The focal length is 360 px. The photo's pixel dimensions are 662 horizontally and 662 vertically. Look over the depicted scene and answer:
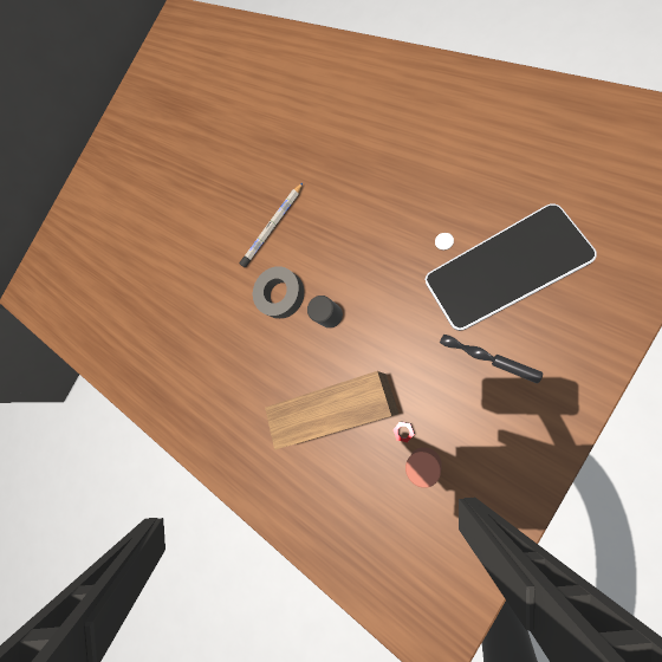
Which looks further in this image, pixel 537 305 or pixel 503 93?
pixel 503 93

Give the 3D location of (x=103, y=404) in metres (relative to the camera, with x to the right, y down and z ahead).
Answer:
(-0.883, 0.287, 1.411)

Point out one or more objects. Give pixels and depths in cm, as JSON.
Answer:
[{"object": "coin", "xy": [443, 241], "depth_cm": 41.1}, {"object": "nut", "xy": [397, 433], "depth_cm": 38.4}, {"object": "block", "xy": [331, 409], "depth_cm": 36.8}, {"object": "phone", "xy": [510, 266], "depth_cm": 37.8}, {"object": "cylinder", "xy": [423, 467], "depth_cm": 34.6}]

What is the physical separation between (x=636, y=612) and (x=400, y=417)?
91.5 centimetres

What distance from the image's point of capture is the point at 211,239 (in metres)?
0.520

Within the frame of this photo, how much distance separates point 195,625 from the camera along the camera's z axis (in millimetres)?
1138

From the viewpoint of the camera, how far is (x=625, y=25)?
40.90 inches

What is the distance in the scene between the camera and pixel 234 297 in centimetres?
49.0

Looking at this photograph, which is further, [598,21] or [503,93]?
[598,21]

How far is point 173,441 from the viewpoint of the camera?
48.2 centimetres

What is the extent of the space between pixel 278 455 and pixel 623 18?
4.957 ft

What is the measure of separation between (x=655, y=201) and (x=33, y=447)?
2001 mm

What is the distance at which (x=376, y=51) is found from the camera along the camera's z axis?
0.486 metres

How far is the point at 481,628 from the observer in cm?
33.9

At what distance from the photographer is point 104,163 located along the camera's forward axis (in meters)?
0.622

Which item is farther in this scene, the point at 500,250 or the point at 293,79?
the point at 293,79

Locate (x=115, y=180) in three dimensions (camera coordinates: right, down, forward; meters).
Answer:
(-0.360, -0.251, 0.606)

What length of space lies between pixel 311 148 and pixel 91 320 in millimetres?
424
